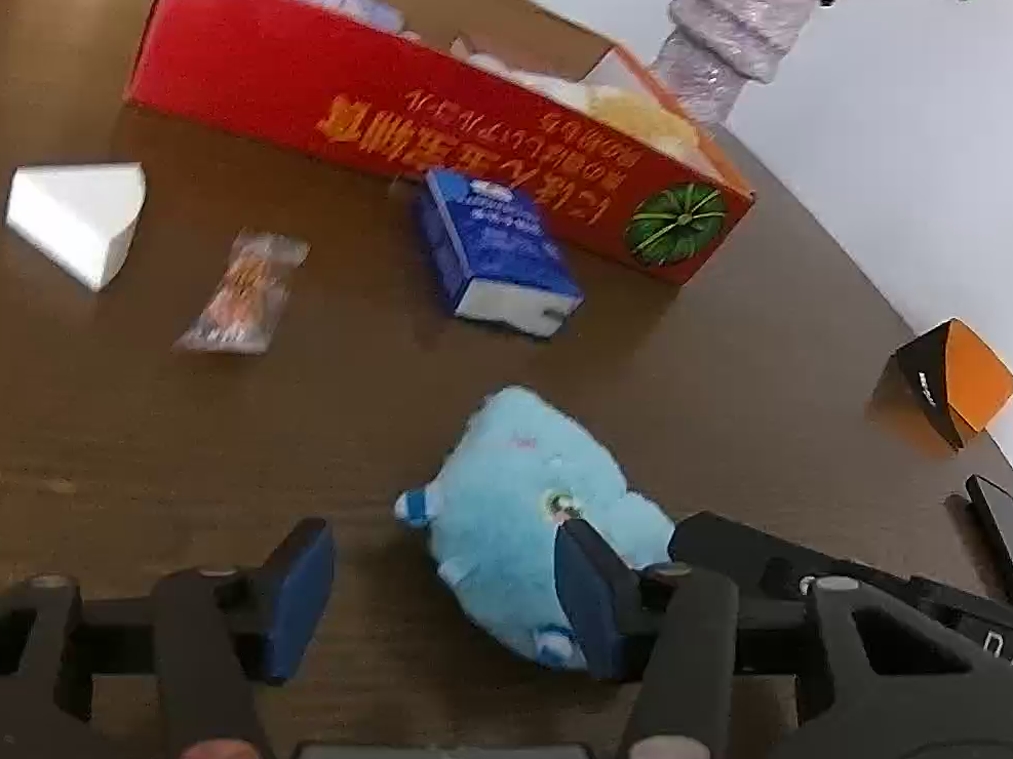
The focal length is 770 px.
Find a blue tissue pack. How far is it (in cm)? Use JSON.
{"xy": [494, 256], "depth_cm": 30.1}
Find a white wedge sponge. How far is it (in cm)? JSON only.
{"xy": [79, 221], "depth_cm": 20.9}
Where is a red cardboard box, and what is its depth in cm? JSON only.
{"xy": [413, 123], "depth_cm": 33.6}
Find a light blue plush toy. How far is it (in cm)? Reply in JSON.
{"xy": [524, 513], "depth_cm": 16.9}
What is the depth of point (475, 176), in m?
0.363
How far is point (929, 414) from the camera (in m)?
0.539
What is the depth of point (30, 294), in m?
0.204
